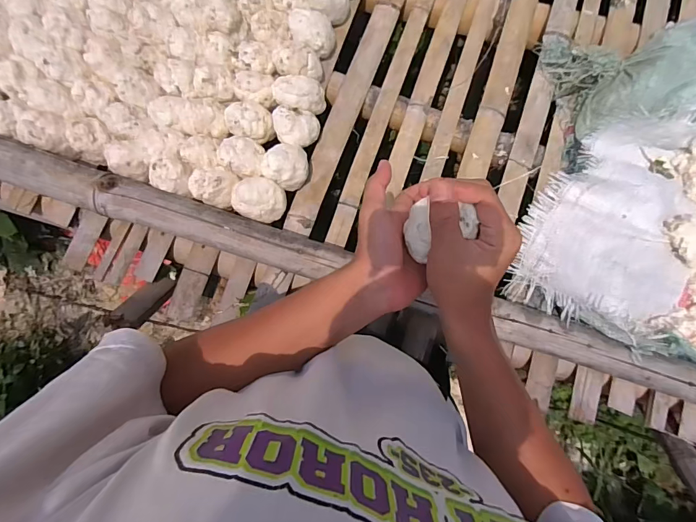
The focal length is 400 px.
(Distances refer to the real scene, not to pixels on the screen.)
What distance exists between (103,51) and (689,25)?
0.903 metres

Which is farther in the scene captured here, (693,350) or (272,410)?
(693,350)

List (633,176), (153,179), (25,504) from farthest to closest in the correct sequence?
1. (633,176)
2. (153,179)
3. (25,504)

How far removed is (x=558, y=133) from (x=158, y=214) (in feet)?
2.182

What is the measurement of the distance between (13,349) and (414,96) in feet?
4.168

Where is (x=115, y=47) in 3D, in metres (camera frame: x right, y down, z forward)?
(-0.363, -0.333, 0.616)

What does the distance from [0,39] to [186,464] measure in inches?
30.62

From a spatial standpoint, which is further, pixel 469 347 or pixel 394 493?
pixel 469 347

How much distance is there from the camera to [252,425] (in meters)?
0.217

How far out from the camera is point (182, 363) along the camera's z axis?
0.342 m

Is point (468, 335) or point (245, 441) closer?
point (245, 441)

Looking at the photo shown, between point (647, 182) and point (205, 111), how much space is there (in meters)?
0.693

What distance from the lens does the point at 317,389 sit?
0.905 feet

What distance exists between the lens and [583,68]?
70.1cm

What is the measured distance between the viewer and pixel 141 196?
54.3cm

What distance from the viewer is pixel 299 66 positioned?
63.5 centimetres

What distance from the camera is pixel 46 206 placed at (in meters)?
0.637

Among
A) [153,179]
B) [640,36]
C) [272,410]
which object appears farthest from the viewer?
[640,36]

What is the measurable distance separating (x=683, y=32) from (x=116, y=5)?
892 mm

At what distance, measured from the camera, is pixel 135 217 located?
55.8cm

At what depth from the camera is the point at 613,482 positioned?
135.9cm

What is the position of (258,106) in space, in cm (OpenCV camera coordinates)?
(-13.9, -23.8, 61.6)

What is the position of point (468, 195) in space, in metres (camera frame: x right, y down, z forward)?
(0.097, -0.053, 0.330)
